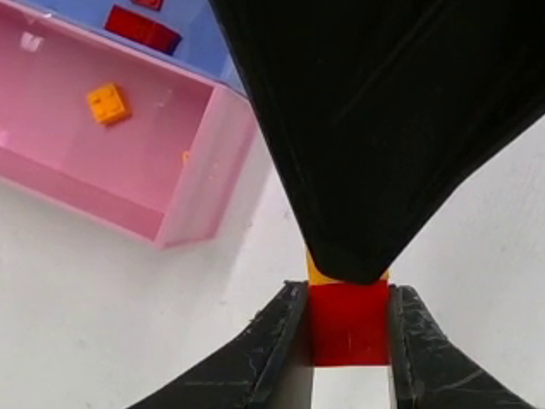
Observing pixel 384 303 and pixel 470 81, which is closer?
pixel 470 81

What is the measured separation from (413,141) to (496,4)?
0.026 metres

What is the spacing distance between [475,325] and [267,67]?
270mm

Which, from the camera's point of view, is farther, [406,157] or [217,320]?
[217,320]

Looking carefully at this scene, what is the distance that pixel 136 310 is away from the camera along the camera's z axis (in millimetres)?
370

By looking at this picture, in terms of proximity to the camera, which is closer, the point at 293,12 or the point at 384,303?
the point at 293,12

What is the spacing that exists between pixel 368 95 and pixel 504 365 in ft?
0.884

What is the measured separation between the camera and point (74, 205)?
1.004 feet

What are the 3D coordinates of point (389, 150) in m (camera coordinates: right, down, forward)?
(0.019, -0.009, 0.107)

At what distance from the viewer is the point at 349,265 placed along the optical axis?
0.123 meters

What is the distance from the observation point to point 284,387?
3.46 inches

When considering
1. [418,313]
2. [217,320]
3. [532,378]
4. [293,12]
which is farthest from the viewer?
[217,320]

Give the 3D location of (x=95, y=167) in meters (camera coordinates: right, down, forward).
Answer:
(-0.091, -0.019, 0.371)

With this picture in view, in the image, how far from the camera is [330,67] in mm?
96

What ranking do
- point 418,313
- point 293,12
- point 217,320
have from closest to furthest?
point 293,12 < point 418,313 < point 217,320

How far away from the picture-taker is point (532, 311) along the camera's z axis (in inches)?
12.81

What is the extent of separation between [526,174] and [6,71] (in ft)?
0.913

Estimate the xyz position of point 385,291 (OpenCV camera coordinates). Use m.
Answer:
(0.023, 0.017, 0.132)

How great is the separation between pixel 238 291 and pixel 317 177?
0.255 meters

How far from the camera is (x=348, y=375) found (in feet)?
1.125

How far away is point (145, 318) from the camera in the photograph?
36.9 cm

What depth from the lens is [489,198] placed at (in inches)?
13.01

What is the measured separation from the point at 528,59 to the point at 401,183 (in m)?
0.030
